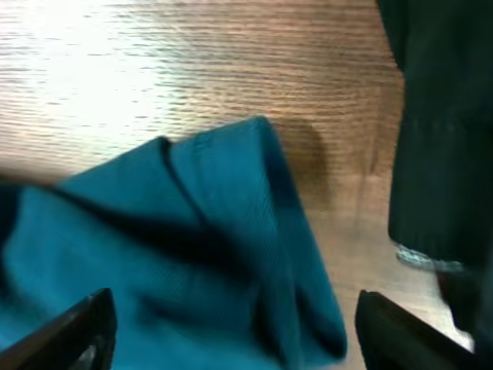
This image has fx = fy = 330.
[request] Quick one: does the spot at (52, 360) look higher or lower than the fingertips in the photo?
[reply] Lower.
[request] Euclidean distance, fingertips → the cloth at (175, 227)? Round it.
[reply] 5 cm.
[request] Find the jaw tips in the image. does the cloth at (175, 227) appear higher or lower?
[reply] Higher.
